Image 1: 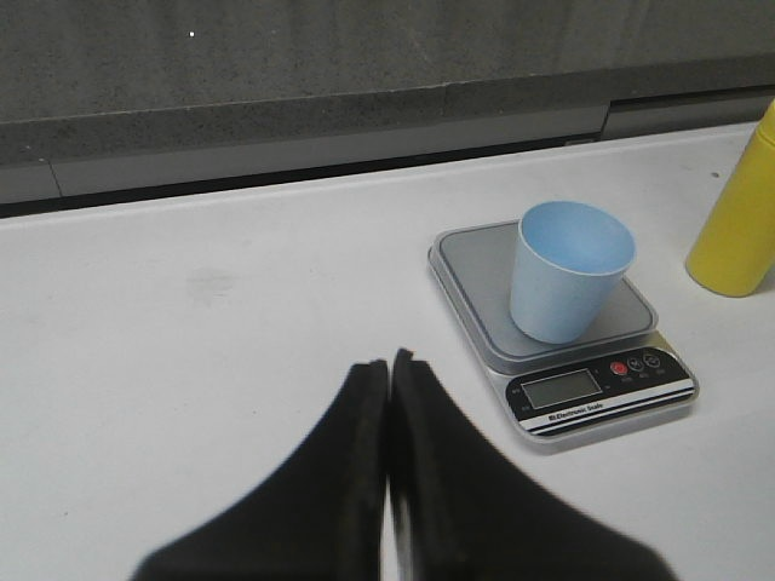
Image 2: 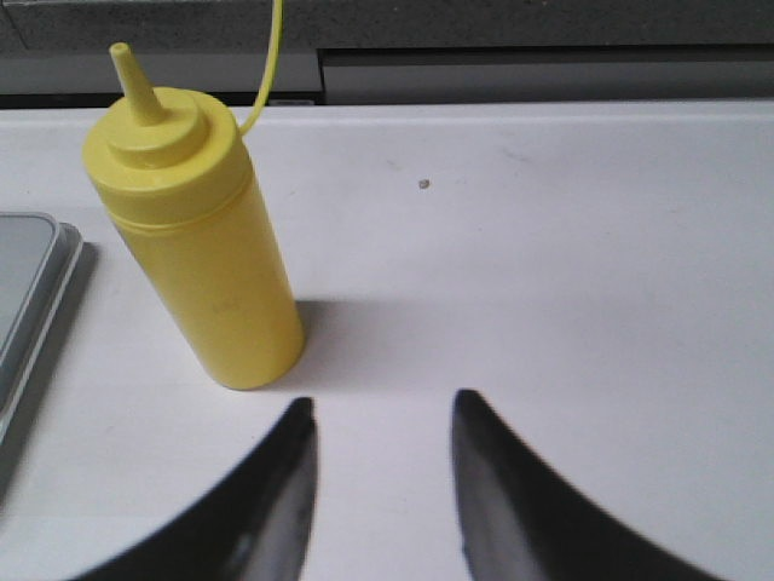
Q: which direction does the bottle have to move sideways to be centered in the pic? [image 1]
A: left
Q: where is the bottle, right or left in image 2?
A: left
